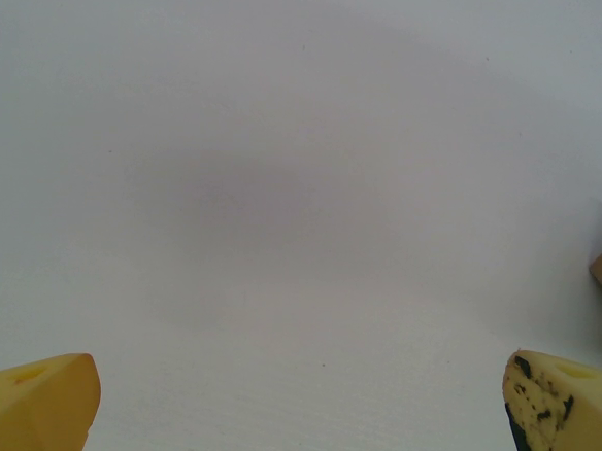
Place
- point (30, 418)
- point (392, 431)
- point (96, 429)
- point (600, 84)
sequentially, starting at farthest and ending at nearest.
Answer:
point (600, 84), point (392, 431), point (96, 429), point (30, 418)

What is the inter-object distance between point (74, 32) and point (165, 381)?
7.62 inches

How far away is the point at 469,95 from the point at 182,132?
0.614 feet

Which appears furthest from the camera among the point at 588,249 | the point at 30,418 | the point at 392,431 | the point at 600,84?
the point at 600,84

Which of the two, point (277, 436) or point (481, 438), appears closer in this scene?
point (277, 436)

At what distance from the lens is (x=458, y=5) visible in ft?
0.942

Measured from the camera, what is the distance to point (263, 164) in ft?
0.739

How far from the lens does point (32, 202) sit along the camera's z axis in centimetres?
19.4

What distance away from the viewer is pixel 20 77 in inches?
8.17

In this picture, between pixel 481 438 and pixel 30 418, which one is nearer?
pixel 30 418

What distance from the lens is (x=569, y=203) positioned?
0.265 metres

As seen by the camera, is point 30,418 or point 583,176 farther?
point 583,176

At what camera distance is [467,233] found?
0.243m

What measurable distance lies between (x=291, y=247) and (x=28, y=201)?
13.2 cm

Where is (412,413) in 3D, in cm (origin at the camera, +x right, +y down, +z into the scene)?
(5.8, 9.7, 20.9)

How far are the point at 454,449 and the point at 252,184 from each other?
0.175 metres

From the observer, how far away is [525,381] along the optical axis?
0.088 meters

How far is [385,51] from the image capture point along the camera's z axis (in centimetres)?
26.3

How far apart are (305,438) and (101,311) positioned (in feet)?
0.378

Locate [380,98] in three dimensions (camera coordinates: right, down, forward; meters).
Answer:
(0.050, -0.080, 0.253)

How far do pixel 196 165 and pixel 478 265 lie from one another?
0.565ft

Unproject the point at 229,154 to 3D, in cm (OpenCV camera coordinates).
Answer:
(-4.0, -3.9, 22.2)

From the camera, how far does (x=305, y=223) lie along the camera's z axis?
0.729ft
